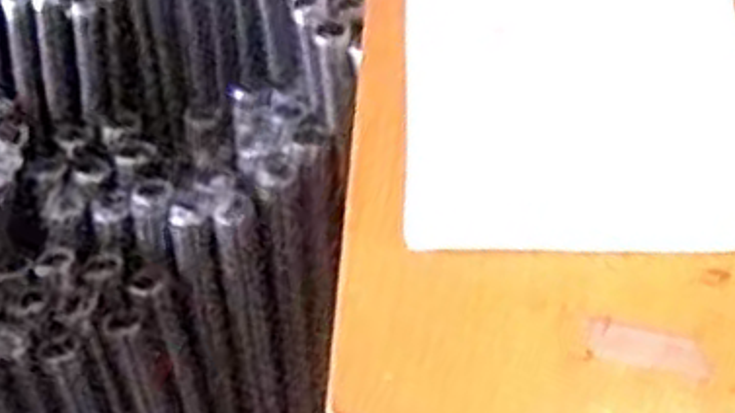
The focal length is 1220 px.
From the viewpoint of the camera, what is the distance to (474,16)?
567 millimetres

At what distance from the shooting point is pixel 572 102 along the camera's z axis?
540 mm

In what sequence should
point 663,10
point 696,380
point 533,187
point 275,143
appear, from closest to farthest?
point 696,380 → point 533,187 → point 663,10 → point 275,143

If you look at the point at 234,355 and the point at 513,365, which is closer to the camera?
the point at 513,365

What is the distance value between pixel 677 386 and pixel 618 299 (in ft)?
0.14

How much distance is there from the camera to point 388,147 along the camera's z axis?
1.694ft

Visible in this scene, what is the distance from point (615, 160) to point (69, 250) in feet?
1.14

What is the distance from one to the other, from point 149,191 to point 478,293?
30.2cm

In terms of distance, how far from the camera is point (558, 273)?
485 millimetres

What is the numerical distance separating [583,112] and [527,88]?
1.10 inches

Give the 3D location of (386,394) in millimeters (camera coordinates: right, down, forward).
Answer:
(7, 70, 458)

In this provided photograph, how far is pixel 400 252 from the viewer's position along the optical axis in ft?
1.60

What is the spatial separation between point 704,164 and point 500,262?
10.1 centimetres

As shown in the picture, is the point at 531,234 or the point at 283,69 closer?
the point at 531,234

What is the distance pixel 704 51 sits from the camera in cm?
55.1

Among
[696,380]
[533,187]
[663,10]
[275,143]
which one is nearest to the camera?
[696,380]

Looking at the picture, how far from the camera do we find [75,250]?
0.72 metres

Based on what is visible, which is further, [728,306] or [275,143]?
[275,143]

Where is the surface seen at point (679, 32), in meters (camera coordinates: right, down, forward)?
(0.146, -0.082, 0.561)

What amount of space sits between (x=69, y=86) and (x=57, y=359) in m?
0.17

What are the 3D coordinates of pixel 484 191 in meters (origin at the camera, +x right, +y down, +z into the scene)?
(0.049, -0.006, 0.507)

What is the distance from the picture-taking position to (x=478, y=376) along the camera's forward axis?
0.46 meters

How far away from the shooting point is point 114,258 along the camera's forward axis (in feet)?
2.36
